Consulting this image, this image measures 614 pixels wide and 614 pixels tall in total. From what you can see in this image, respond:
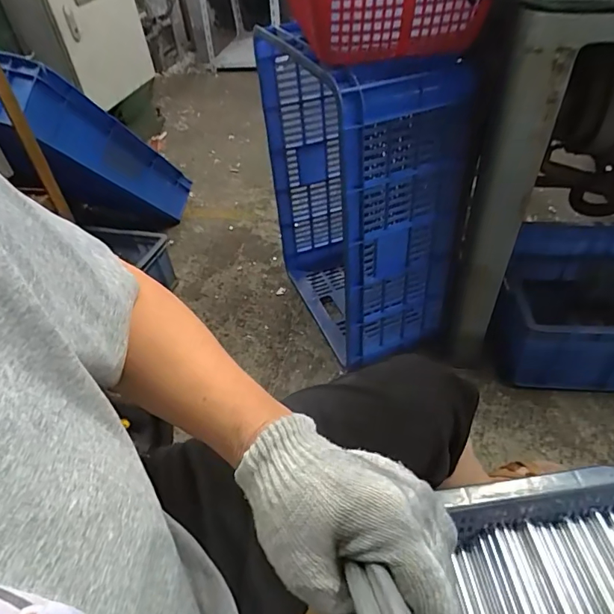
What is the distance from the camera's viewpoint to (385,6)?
602mm

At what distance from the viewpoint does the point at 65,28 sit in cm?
134.5

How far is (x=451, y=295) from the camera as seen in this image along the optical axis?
36.45 inches

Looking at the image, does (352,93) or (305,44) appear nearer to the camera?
(352,93)

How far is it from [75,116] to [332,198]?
620 mm

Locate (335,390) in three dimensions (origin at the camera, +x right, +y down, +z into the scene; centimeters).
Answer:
(2.6, 7.6, 42.6)

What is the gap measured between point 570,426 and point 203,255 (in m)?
1.071

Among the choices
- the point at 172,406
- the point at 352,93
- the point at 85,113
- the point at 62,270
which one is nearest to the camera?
the point at 62,270

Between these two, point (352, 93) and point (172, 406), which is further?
point (352, 93)

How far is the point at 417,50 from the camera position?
64.6cm

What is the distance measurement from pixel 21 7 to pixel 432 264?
1.312 metres

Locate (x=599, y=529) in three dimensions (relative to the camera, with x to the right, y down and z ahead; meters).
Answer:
(0.274, 0.208, 0.435)

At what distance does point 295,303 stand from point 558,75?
0.782 meters

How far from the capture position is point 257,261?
54.33 inches

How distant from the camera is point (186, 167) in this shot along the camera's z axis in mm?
1954

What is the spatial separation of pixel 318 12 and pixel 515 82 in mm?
287

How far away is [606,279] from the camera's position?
42.80 inches

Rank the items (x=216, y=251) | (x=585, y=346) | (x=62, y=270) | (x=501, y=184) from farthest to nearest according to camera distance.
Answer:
(x=216, y=251), (x=585, y=346), (x=501, y=184), (x=62, y=270)

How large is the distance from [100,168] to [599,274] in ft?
4.117

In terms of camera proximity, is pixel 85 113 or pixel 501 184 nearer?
pixel 501 184

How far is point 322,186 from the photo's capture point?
3.754 feet

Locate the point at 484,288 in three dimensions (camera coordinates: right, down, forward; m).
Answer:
(0.333, -0.034, 0.872)

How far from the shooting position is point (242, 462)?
25.3cm
